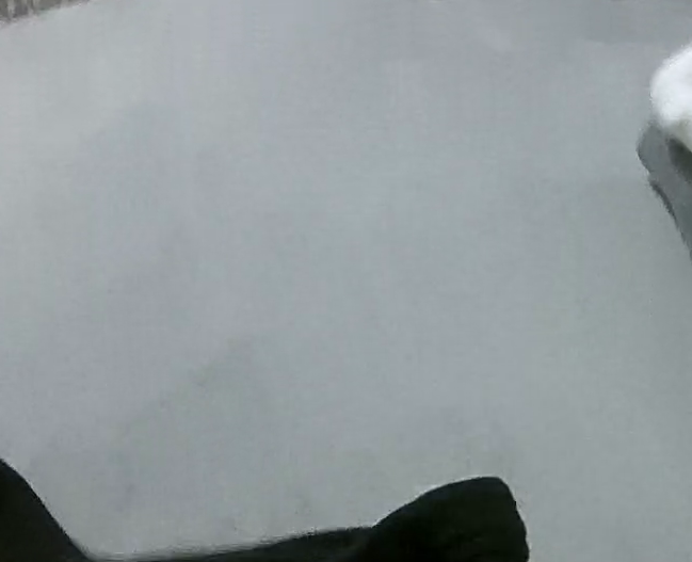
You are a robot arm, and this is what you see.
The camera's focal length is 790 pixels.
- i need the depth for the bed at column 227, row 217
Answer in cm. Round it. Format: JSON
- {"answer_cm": 44}
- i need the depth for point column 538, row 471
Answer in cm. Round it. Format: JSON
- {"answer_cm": 24}
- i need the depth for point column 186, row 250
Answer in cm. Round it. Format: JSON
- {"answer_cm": 42}
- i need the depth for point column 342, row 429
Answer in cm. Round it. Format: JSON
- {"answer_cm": 28}
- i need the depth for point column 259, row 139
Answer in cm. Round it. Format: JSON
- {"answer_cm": 54}
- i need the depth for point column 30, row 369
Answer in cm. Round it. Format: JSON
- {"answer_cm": 36}
